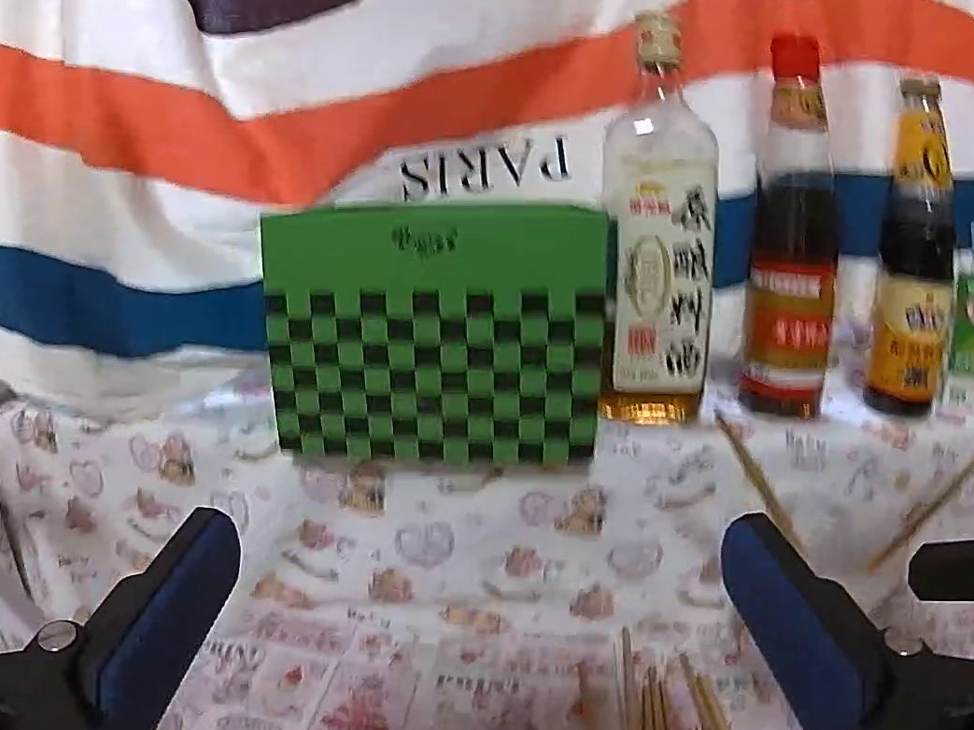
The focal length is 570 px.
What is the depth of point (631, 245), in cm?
31.9
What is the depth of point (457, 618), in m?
0.352
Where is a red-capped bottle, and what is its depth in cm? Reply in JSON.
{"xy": [793, 258], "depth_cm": 31.8}
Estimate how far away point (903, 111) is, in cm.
29.4
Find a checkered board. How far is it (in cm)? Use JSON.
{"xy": [430, 333], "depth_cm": 28.1}
